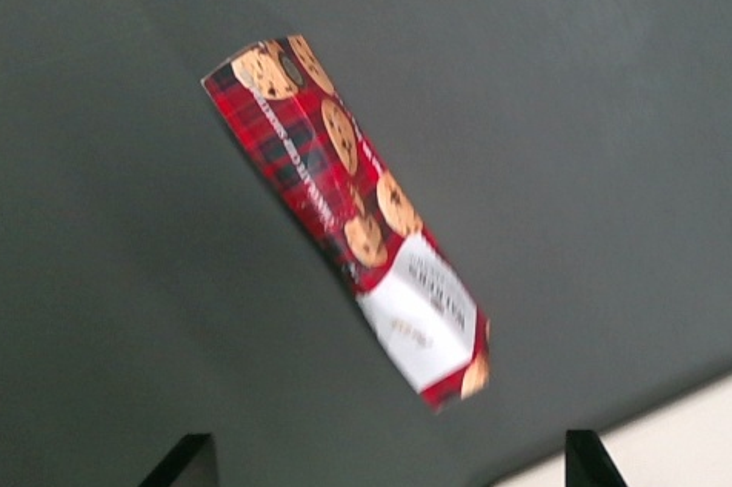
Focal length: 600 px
How far is the red cookie box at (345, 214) from the fingertips, broken down into sideways, up-down and forward-back? Use centimetres. Number only. Use signs: + is left and down and forward.

3.5, -3.9, 18.3

Determine if the tray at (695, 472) is positioned left of the end effector. Write 1 for yes and 0 for no.

0

How much reach is still needed along the approach axis to get level with the tray? Use centimetres. Number only.

29.0

Figure out if the end effector must move up or down in its own image frame to point at the tray.

down

